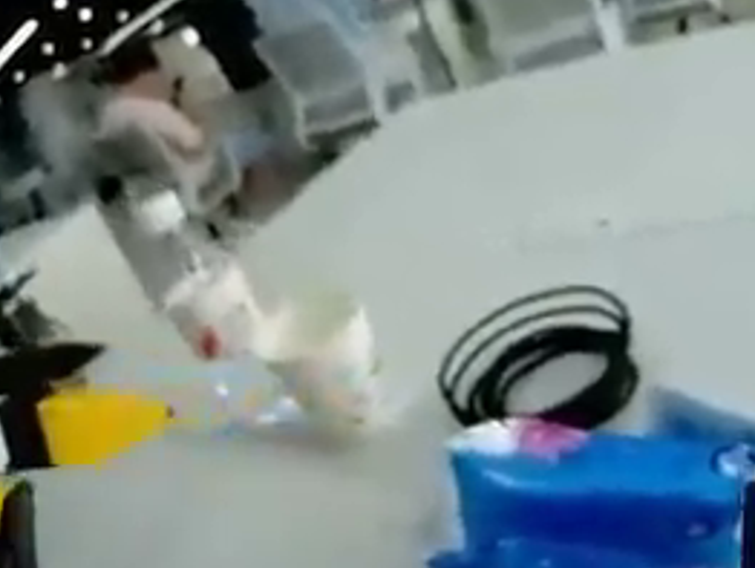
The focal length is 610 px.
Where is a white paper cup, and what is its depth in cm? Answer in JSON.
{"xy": [335, 356], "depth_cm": 33.5}
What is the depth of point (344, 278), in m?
0.594
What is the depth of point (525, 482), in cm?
22.1
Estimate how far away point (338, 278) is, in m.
0.599
